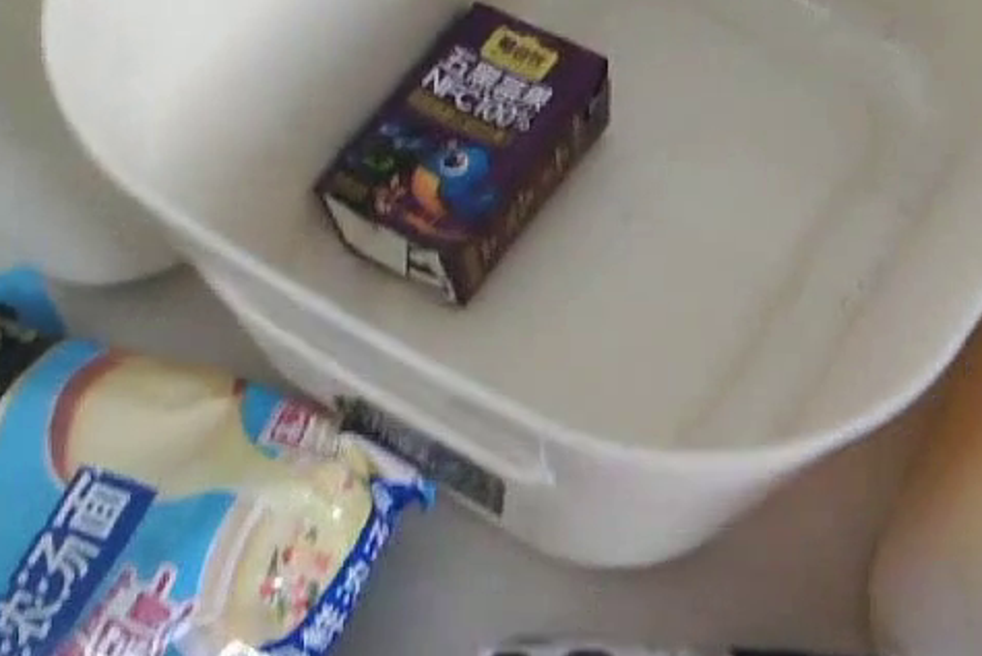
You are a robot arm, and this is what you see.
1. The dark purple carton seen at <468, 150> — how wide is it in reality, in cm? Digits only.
5.5
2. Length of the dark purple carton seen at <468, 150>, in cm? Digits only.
9.1
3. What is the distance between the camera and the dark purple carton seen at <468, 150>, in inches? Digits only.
12.0
